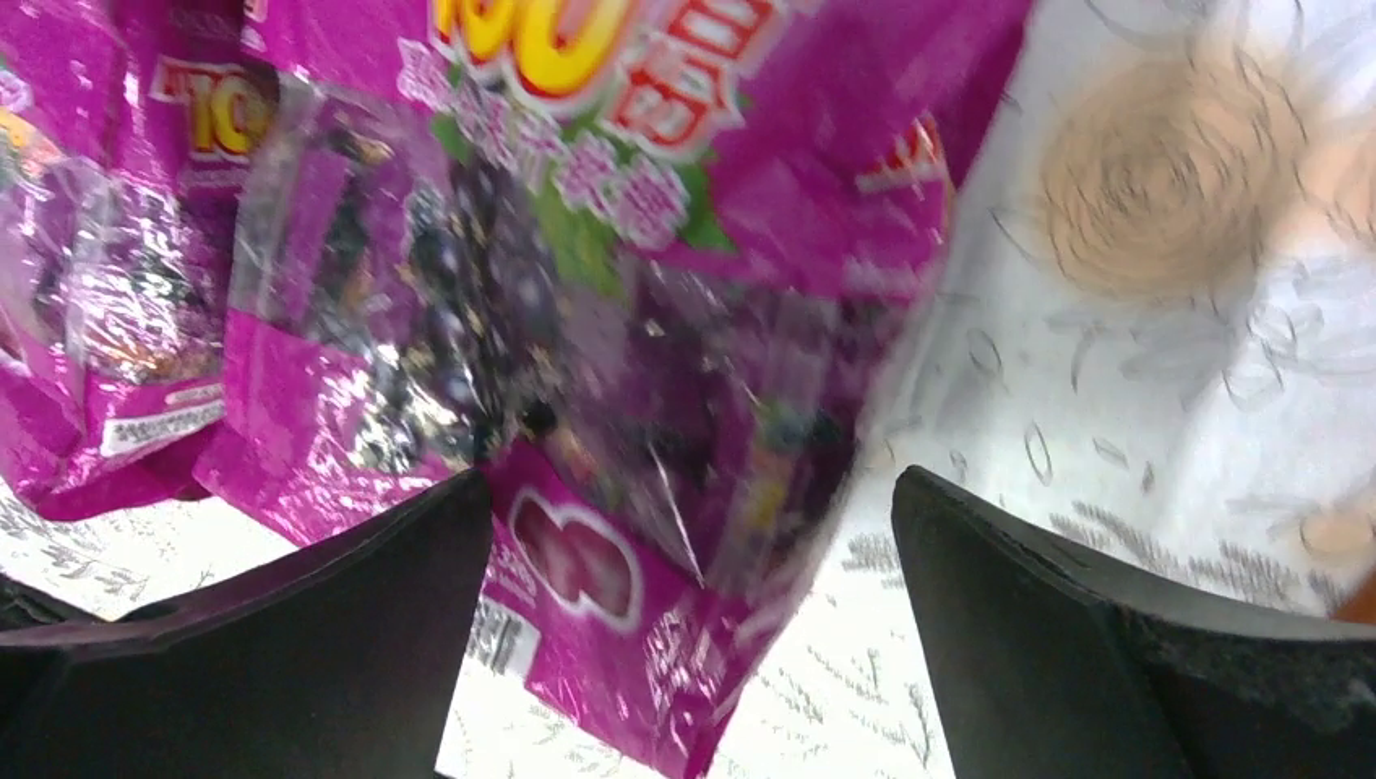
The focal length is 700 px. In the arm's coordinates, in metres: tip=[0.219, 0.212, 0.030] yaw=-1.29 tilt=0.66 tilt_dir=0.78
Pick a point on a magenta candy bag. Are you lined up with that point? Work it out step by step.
Magenta candy bag: at (649, 292)
Going straight down, the gripper lands at: (690, 483)
Gap right in the image ≈ 0.007 m (measured in the arm's xy plane; from this camera angle, the point appears left of the landing spot)
Gap up in the image ≈ 0.046 m
Image right, in the arm's axes = (cos(yaw), sin(yaw)) = (cos(-1.29), sin(-1.29)) = (0.277, -0.961)
Image up, in the arm's axes = (-sin(yaw), cos(yaw)) = (0.961, 0.277)
Move = gap right · image right + gap up · image up = 0.007 · (0.277, -0.961) + 0.046 · (0.961, 0.277) = (0.046, 0.006) m
Goal = tip + move = (0.219, 0.212) + (0.046, 0.006) = (0.265, 0.218) m
Length of the move = √(0.046² + 0.006²) = 0.046 m
Lined up (within 0.02 m)? 0.046 ≥ 0.02, so no
